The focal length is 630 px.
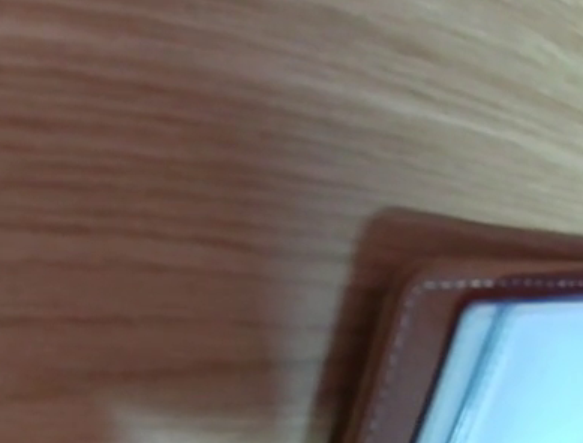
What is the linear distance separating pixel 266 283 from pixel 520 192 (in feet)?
0.143

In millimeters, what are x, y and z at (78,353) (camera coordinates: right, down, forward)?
(-27, 16, 74)

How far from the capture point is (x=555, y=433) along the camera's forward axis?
0.111 meters

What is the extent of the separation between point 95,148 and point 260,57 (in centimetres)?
2.1

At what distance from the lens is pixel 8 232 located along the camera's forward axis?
2.57 inches

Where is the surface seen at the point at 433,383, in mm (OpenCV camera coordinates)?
(22, 25, 93)

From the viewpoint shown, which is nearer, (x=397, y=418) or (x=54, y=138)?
(x=54, y=138)

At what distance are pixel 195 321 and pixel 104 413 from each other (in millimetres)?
18

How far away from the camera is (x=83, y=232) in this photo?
6.9 centimetres

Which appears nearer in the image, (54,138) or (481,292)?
(54,138)

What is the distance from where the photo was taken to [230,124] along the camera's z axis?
0.237ft

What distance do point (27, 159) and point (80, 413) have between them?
0.035 meters

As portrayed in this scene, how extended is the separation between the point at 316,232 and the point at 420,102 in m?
0.022

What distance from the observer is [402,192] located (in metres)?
0.086

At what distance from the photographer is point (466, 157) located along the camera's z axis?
0.289ft

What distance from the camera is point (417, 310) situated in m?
0.087

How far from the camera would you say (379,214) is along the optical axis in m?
0.086

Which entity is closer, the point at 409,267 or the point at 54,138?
the point at 54,138

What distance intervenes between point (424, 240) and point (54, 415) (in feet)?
0.188

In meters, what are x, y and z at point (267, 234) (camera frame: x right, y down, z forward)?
(-0.003, 0.002, 0.080)

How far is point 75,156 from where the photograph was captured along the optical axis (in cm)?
6.6
